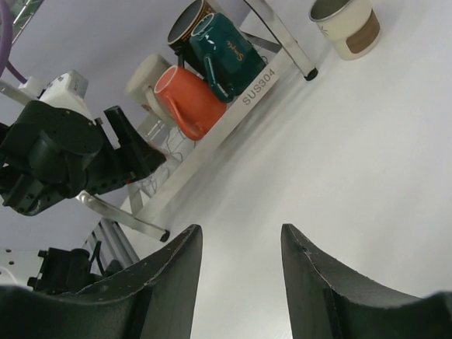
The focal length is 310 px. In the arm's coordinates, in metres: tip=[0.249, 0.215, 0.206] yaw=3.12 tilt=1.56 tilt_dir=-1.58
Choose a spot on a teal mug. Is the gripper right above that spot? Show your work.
Teal mug: pixel (234, 64)
Going straight down, the gripper lands at: (379, 320)
Error right in the picture: about -0.085 m
Error up in the picture: about 0.367 m
Picture right, in the arm's axes = (cos(yaw), sin(yaw)) = (cos(3.12), sin(3.12)) = (-1.000, 0.022)
Picture up, in the arm's axes = (-sin(yaw), cos(yaw)) = (-0.022, -1.000)
Move = error right * picture right + error up * picture up = -0.085 * (-1.000, 0.022) + 0.367 * (-0.022, -1.000) = (0.077, -0.369) m
New position = tip + move = (0.249, 0.215) + (0.077, -0.369) = (0.326, -0.154) m
Distance to move = sqrt(0.077^2 + (-0.369)^2) = 0.377 m
Lined up (within 0.02 m)? 0.377 >= 0.02, so no
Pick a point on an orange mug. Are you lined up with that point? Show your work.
Orange mug: pixel (196, 108)
Going straight down, the gripper lands at: (379, 320)
Error right in the picture: about -0.167 m
Error up in the picture: about 0.329 m
Picture right, in the arm's axes = (cos(yaw), sin(yaw)) = (cos(3.12), sin(3.12)) = (-1.000, 0.022)
Picture up, in the arm's axes = (-sin(yaw), cos(yaw)) = (-0.022, -1.000)
Move = error right * picture right + error up * picture up = -0.167 * (-1.000, 0.022) + 0.329 * (-0.022, -1.000) = (0.160, -0.333) m
New position = tip + move = (0.249, 0.215) + (0.160, -0.333) = (0.409, -0.118) m
Distance to move = sqrt(0.160^2 + (-0.333)^2) = 0.369 m
Lined up (within 0.02 m)? 0.369 >= 0.02, so no
